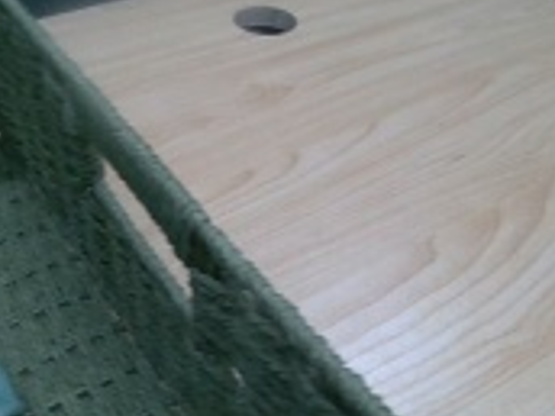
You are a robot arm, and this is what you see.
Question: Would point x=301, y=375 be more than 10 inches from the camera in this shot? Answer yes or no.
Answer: no

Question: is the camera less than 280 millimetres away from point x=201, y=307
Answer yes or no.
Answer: yes

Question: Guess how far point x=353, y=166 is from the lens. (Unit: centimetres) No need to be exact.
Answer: It's 42 centimetres away.

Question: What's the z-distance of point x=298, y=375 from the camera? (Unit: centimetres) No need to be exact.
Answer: 17 centimetres from the camera.

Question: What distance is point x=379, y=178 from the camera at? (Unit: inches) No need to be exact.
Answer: Its depth is about 16 inches.

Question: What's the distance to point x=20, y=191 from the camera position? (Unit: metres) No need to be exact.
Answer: Roughly 0.36 metres.

